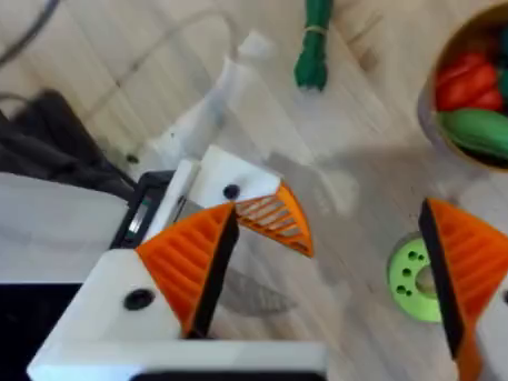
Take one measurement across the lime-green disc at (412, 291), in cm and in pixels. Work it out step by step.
True span ≈ 8.0 cm
Endpoints: (403, 245), (418, 319)
Apparent span = sqrt((418 - 403)^2 + (319 - 245)^2) = 76 px
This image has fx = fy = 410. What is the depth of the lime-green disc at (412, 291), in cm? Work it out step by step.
Depth = focal length * true span / apparent span = 410 * 8.0 / 76 = 43.2 cm
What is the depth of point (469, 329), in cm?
11.8
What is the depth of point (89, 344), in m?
0.134
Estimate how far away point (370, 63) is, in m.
0.421
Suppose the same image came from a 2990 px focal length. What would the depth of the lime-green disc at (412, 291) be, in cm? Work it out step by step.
Depth = focal length * true span / apparent span = 2990 * 8.0 / 76 = 314.7 cm
